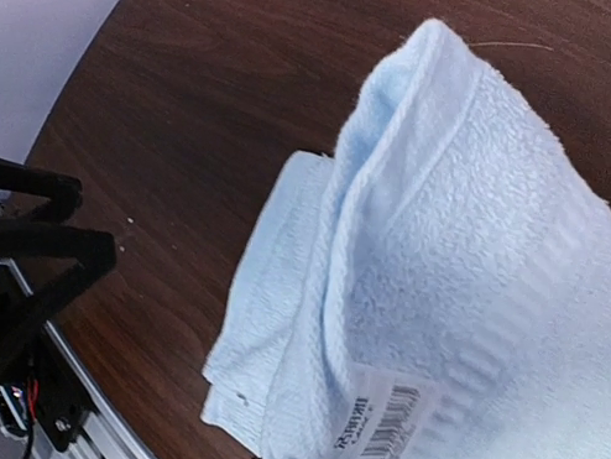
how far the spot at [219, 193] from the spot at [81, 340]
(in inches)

7

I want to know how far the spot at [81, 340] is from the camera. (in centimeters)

30

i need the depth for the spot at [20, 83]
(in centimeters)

35

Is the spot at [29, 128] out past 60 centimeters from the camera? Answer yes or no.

No

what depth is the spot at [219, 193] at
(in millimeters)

268

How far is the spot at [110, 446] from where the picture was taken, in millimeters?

268

